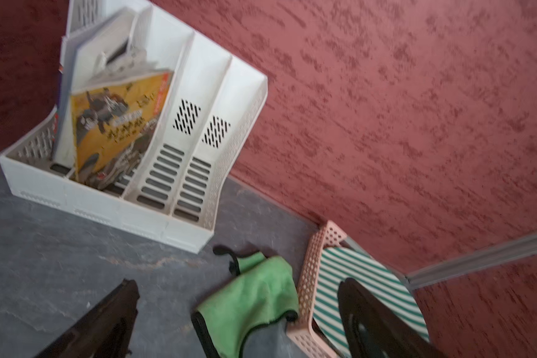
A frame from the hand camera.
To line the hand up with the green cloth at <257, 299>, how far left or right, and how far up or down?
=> right by 3.9 centimetres; down by 31.3 centimetres
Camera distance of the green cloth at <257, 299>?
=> roughly 41.5 centimetres
